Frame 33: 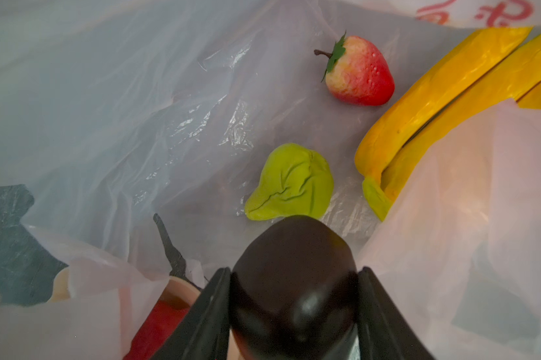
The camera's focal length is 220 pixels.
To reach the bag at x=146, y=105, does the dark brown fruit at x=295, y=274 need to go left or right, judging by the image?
left
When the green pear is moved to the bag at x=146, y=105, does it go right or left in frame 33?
left
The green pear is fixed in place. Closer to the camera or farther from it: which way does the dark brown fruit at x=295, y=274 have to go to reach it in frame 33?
farther
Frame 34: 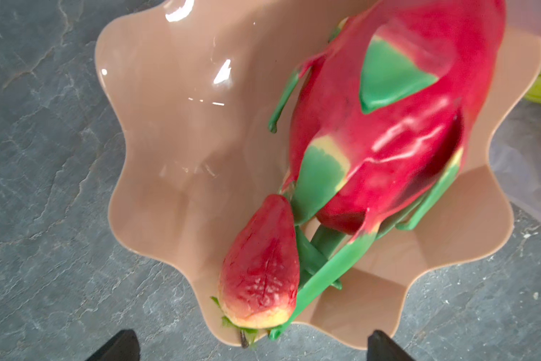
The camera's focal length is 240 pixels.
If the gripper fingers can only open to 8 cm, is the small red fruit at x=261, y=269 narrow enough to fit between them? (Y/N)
Y
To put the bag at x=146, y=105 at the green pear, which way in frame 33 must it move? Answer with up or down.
down
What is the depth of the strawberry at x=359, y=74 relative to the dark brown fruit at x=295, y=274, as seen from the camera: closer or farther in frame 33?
farther
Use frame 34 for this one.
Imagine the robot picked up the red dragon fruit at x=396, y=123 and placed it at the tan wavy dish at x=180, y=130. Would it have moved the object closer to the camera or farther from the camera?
farther
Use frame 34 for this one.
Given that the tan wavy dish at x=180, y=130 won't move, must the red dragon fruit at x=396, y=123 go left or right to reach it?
left
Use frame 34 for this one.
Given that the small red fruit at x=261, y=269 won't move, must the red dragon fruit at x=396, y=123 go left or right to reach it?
left
